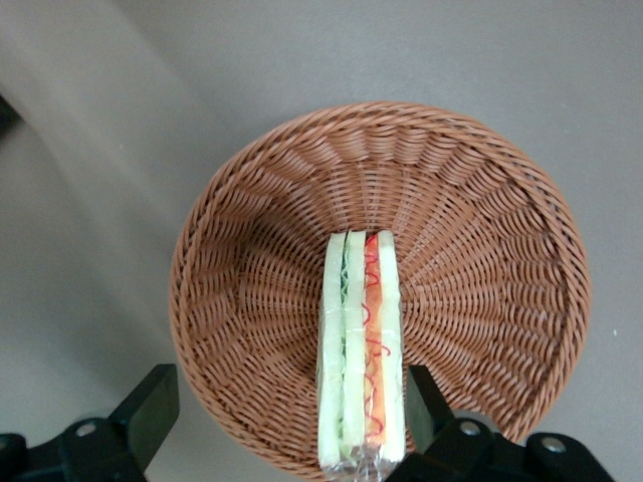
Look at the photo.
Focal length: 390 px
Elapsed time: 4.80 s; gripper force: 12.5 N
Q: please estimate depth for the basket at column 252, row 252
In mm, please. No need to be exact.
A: Approx. 308 mm
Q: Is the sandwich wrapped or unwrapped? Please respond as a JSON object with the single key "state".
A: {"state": "wrapped"}
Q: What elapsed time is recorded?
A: The recorded elapsed time is 4.80 s.
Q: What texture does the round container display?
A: The round container displays a woven, wicker-like texture.
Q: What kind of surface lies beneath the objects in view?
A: A plain, smooth grey surface
